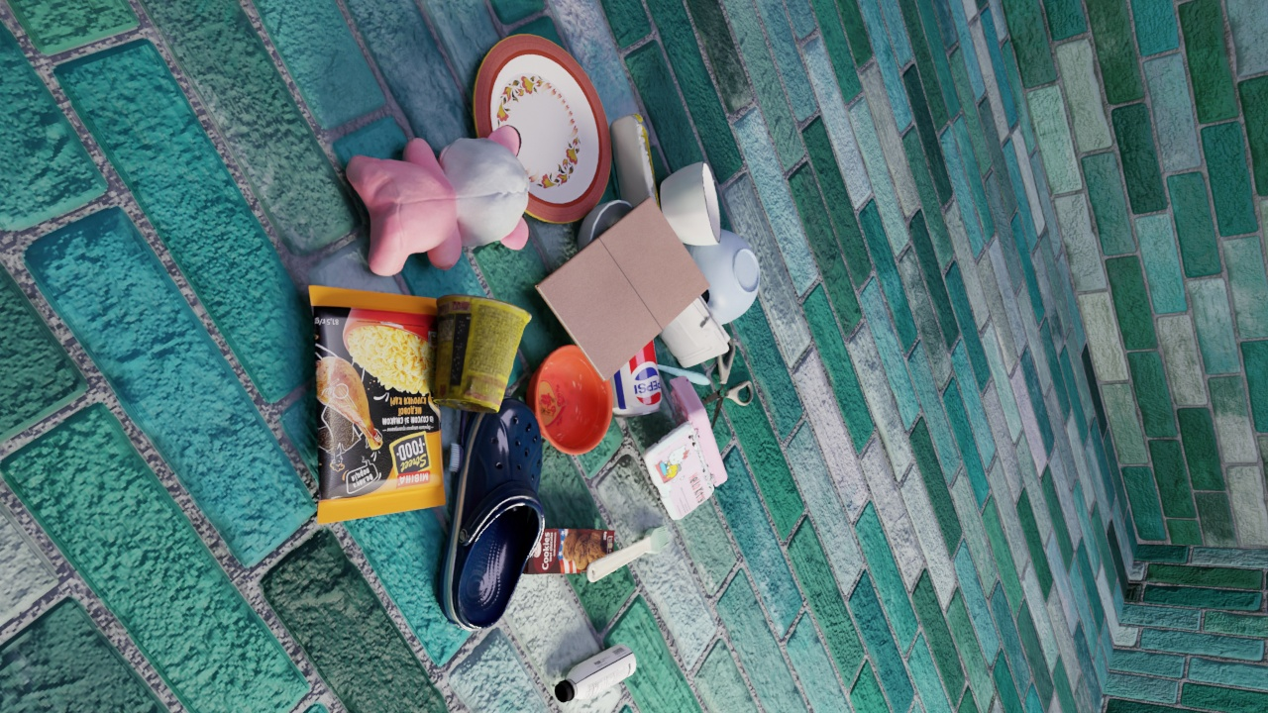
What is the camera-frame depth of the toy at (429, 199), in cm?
95.9
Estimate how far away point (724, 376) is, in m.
1.357
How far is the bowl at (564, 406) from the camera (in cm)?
108.6
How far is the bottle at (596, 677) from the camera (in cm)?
109.2
